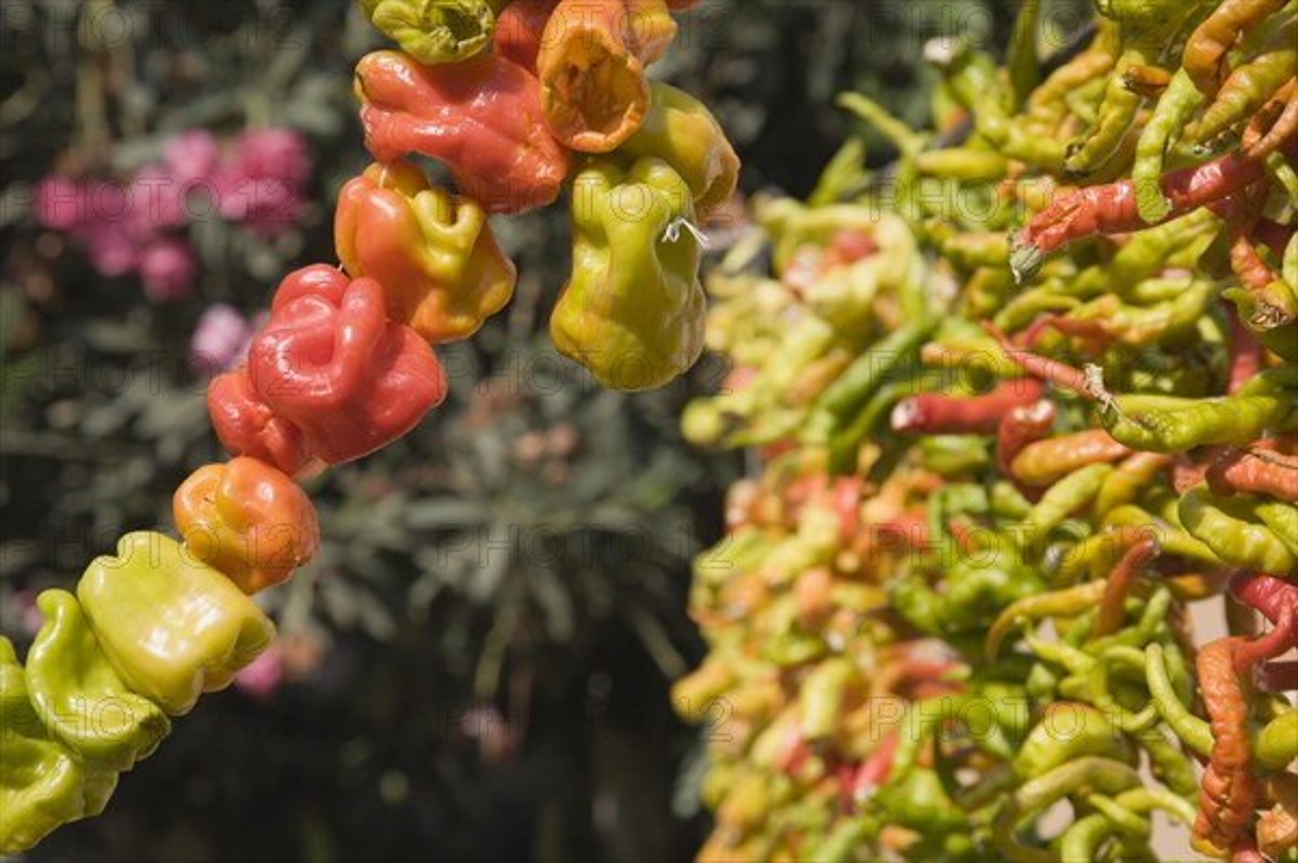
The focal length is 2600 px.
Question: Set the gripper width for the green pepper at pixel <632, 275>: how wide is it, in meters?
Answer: 0.048 m wide.

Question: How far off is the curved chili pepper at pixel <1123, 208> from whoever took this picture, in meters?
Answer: 0.978 m or so.

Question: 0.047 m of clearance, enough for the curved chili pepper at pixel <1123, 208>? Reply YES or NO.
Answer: YES

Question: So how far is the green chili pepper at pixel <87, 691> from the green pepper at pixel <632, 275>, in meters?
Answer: approx 0.259 m

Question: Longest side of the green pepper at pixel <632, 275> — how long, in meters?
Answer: About 0.088 m.

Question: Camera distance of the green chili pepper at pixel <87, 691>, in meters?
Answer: It's 0.981 m away.

